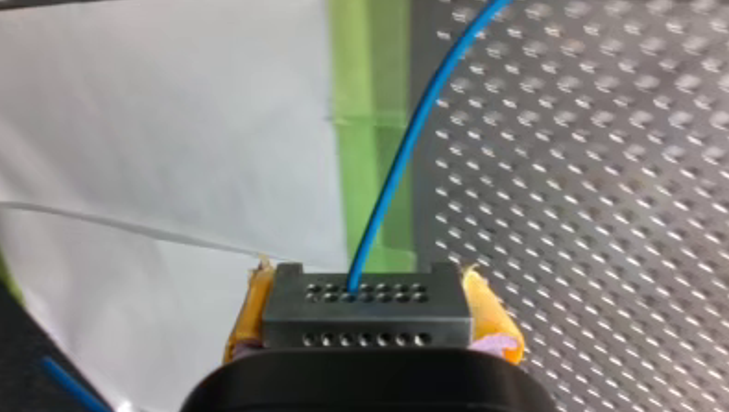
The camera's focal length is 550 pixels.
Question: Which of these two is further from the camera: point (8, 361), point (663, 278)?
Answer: Point (8, 361).

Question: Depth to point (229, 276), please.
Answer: 0.47 m.

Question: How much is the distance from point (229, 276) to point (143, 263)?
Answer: 0.09 m.

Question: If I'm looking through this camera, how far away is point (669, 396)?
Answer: 0.38 m.

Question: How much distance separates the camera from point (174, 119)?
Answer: 0.41 m.

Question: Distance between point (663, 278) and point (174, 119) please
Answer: 0.35 m.

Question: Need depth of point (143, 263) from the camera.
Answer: 0.50 m.

